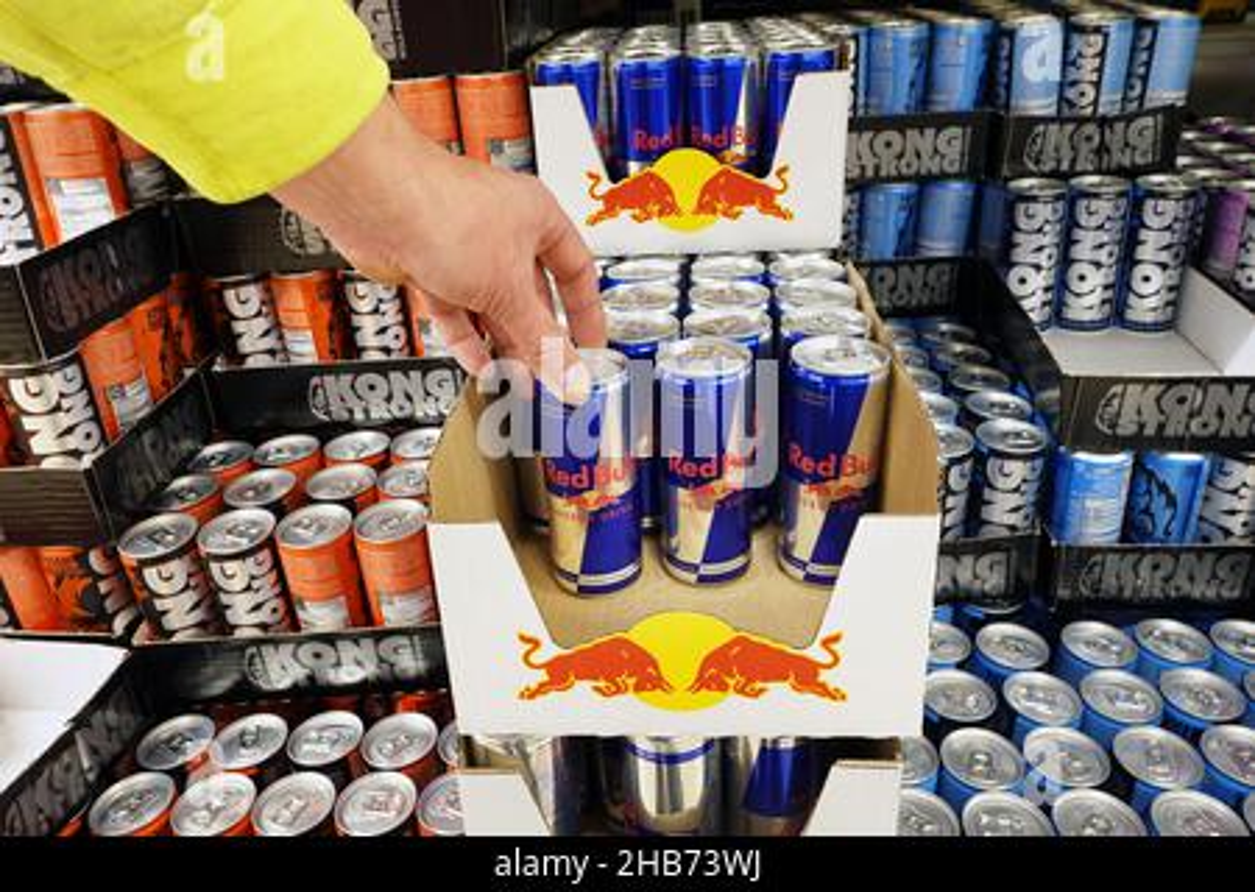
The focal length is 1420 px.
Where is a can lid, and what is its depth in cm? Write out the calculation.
Pixel: (1094, 815)
Edges: (1052, 806), (1144, 826)
Size in the image = √((1144 - 1052)² + (826 - 806)²) = 94 px
Actual size ≈ 5.6 cm
Distance from the camera = focal length · actual size / size in the image = 1420 · 5.6 / 94 = 84.6 cm
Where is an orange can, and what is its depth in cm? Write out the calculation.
Pixel: (76, 168)
Edges: (59, 104), (96, 227)
Size in the image = √((96 - 59)² + (227 - 104)²) = 128 px
Actual size ≈ 8.5 cm
Distance from the camera = focal length · actual size / size in the image = 1420 · 8.5 / 128 = 94.3 cm
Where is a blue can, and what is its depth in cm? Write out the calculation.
Pixel: (706, 458)
Edges: (704, 338), (706, 583)
Size in the image = √((706 - 704)² + (583 - 338)²) = 245 px
Actual size ≈ 11.6 cm
Distance from the camera = focal length · actual size / size in the image = 1420 · 11.6 / 245 = 67.2 cm
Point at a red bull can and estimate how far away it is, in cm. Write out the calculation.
Pixel: (829, 450)
Edges: (812, 583), (846, 338)
Size in the image = √((846 - 812)² + (583 - 338)²) = 247 px
Actual size ≈ 11.7 cm
Distance from the camera = focal length · actual size / size in the image = 1420 · 11.7 / 247 = 67.3 cm
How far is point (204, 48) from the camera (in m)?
0.47
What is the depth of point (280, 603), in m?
0.95
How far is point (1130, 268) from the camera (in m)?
1.10
